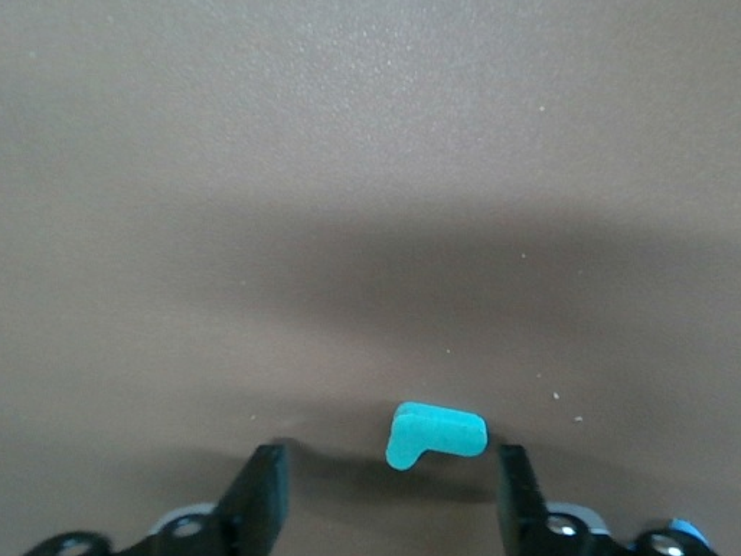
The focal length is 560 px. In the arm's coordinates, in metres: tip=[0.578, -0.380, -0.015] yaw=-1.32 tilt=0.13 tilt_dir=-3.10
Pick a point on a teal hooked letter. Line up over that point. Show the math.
Teal hooked letter: pixel (436, 434)
Going straight down, the gripper lands at: (390, 470)
Offset right in the image ≈ 0.014 m
Offset up in the image ≈ 0.018 m
Image right, in the arm's axes = (cos(yaw), sin(yaw)) = (cos(-1.32), sin(-1.32)) = (0.248, -0.969)
Image up, in the arm's axes = (-sin(yaw), cos(yaw)) = (0.969, 0.248)
Move = offset right × image right + offset up × image up = 0.014 × (0.248, -0.969) + 0.018 × (0.969, 0.248) = (0.021, -0.009) m
Target = tip + move = (0.578, -0.380) + (0.021, -0.009) = (0.599, -0.389) m
Distance to move = √(0.021² + (-0.009)²) = 0.023 m
Lined up to begin with (within 0.02 m)? 0.023 ≥ 0.02, so no
